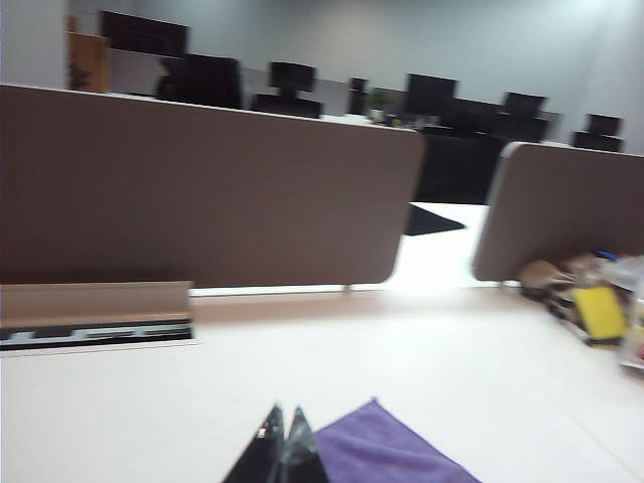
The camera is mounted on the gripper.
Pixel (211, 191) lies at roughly 76.9 cm from the camera.
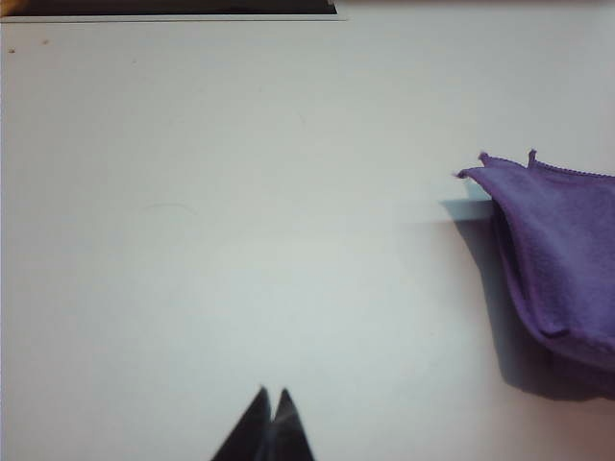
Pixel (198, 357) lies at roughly 19.6 cm from the camera.
